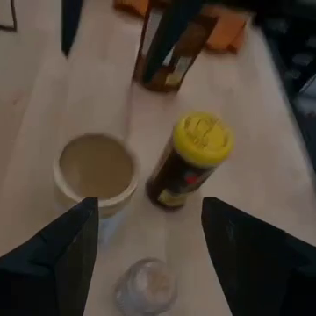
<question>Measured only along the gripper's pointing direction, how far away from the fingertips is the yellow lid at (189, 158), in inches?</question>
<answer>About 4.6 in, forward only.</answer>
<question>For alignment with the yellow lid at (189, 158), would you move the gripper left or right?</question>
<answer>Pretty sure it's right.</answer>
